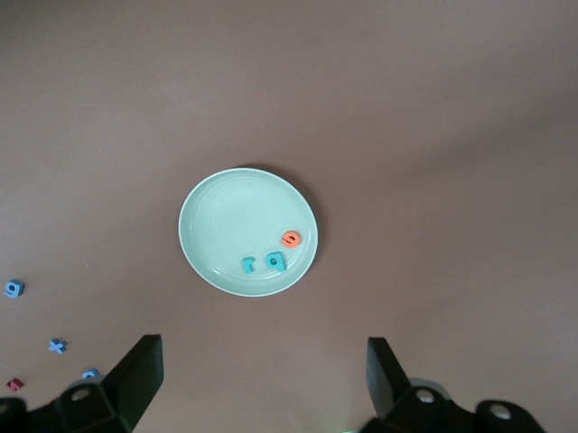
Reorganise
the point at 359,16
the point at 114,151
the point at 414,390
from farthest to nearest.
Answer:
the point at 114,151
the point at 359,16
the point at 414,390

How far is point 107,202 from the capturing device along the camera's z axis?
521 millimetres

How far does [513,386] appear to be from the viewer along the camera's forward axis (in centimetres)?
58.4

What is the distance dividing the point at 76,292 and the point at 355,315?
18.43 inches

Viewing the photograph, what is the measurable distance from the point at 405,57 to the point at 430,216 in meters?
0.213

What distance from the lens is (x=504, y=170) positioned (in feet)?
1.497

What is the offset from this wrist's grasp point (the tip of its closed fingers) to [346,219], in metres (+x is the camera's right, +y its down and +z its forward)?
(0.089, -0.057, 0.336)

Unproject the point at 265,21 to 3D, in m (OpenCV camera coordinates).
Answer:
(-0.030, -0.236, 0.416)

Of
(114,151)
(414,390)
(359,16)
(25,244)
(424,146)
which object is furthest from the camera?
(25,244)

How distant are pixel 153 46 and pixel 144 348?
42.0 centimetres

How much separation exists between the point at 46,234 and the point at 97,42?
0.306 meters

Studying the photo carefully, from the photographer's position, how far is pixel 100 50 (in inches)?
17.44

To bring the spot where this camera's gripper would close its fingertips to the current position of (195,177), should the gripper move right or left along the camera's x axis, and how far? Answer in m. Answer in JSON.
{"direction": "left", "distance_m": 0.125}

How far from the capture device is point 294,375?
2.017 ft

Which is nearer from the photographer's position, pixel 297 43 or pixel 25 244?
pixel 297 43

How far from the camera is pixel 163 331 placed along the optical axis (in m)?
0.603

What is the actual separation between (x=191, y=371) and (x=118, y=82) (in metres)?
0.492

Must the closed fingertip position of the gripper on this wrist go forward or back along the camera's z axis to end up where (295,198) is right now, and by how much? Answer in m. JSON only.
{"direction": "forward", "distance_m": 0.316}

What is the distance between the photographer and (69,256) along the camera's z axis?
0.561 metres

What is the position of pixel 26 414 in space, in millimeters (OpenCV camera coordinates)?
(-79, 59, 103)

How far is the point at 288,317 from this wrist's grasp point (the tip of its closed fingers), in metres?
0.419

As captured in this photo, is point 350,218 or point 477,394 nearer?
point 350,218

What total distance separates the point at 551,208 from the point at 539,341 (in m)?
0.226

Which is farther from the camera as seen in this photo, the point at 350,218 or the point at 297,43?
the point at 350,218

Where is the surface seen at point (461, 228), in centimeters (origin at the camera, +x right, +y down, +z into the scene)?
(23.9, 1.5, 49.0)

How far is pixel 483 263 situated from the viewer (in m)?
0.507

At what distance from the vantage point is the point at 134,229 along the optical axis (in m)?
0.534
